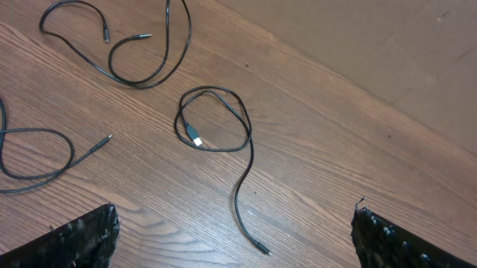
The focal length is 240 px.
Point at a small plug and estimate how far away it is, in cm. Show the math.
Location: (192, 134)
Endpoints: (186, 123), (199, 145)
Size in pixels = sqrt((199 - 186)^2 + (145 - 123)^2) = 26 px
Physical size: about 4.8 cm
Depth = focal length * physical size / size in pixels = 240 * 4.8 / 26 = 44.3 cm
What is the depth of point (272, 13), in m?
0.618
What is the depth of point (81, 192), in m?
0.368
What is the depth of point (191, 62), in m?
0.535
